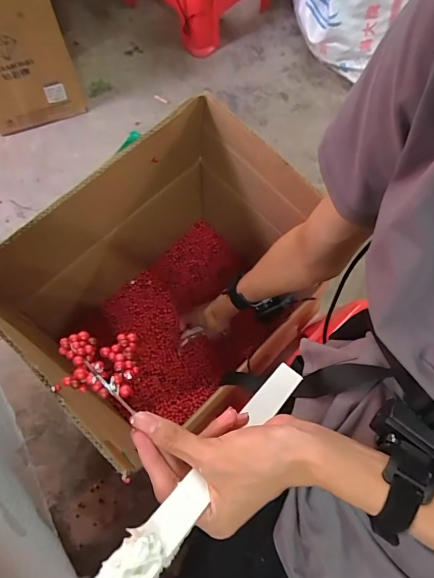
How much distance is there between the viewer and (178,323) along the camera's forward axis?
839 mm

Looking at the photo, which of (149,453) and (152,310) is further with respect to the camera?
(152,310)

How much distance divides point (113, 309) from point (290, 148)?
0.734m

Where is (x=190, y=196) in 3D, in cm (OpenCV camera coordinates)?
(-5.0, -17.6, 80.8)

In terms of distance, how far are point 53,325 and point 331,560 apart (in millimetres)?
604

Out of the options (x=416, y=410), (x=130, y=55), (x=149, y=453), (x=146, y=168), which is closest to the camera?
(x=149, y=453)

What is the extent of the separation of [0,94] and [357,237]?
1.095 m

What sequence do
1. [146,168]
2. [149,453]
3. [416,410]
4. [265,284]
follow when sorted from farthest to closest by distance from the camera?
[146,168] > [265,284] > [416,410] > [149,453]

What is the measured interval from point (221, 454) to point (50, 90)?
3.957ft

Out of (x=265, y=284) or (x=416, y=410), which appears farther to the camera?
(x=265, y=284)

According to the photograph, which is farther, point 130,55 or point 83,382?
point 130,55

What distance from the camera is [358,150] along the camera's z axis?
0.990 feet

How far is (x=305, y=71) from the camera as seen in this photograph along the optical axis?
1.338 m

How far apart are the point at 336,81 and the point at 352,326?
3.635 feet

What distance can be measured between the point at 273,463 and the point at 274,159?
42.0cm

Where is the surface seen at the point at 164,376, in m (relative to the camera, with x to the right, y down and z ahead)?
(-0.103, 0.178, 0.800)

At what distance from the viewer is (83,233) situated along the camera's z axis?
63.5cm

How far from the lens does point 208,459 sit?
263 millimetres

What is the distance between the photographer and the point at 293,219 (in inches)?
24.65

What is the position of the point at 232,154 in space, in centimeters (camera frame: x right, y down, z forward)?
(2.5, -19.2, 60.3)

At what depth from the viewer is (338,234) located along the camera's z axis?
38.5 centimetres

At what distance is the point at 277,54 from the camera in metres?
1.380

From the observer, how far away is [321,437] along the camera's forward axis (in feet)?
0.879
